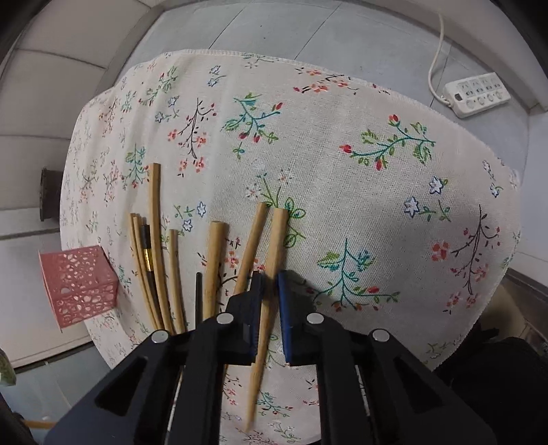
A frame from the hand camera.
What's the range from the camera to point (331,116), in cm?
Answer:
Point (331,116) sits about 10.1 centimetres away.
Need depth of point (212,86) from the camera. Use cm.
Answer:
It's 12.9 centimetres away.
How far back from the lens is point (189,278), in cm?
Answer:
I'd say 15.1 centimetres.
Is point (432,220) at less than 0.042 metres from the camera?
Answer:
Nope.
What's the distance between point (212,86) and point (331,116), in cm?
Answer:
Estimated: 9.3 centimetres.
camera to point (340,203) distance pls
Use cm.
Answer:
Maybe 10.4 centimetres.
